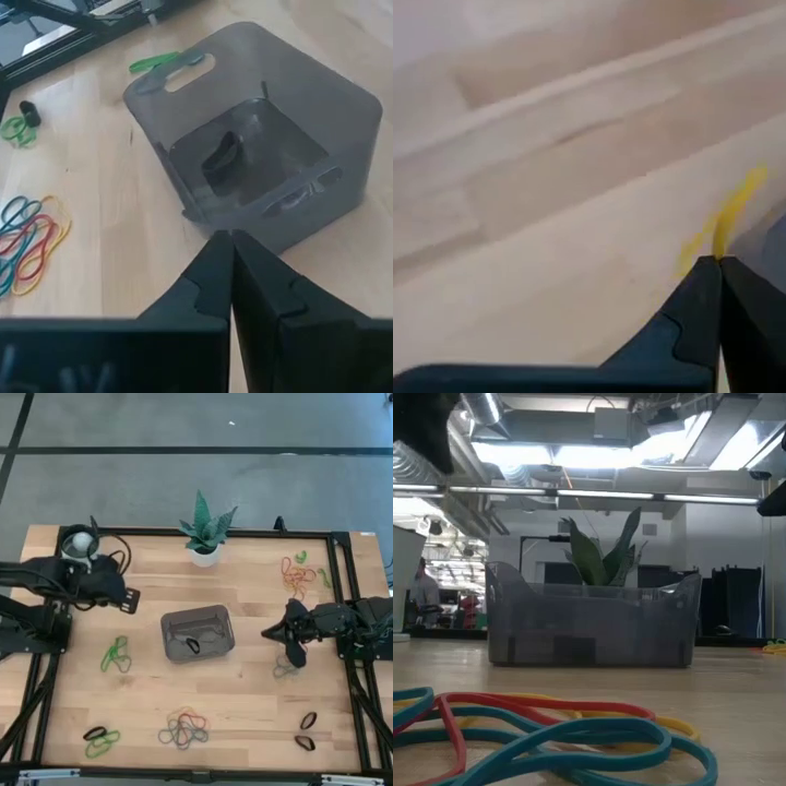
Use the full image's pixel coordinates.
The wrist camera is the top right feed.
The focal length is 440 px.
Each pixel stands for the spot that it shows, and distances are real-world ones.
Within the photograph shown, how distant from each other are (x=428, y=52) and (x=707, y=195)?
22.9 cm

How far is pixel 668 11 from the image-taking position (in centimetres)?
36.0

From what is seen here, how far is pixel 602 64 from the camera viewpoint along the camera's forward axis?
0.345 meters

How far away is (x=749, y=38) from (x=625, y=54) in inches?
4.45

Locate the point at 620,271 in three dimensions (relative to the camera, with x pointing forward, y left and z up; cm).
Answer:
(31.5, -2.4, -5.4)

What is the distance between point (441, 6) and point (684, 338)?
34.4 centimetres

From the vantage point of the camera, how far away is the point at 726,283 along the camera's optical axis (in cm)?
8.4

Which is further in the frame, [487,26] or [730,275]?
[487,26]

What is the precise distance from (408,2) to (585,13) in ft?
0.415

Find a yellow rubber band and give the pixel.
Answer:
(726, 216)

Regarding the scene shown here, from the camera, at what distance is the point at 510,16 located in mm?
346

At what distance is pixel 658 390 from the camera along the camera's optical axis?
0.034 meters

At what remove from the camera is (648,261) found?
318mm

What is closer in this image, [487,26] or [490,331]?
[490,331]

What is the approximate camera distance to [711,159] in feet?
1.109

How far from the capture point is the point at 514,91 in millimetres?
335

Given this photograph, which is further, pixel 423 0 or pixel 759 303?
pixel 423 0

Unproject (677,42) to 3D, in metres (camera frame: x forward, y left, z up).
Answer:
(0.356, -0.074, 0.128)
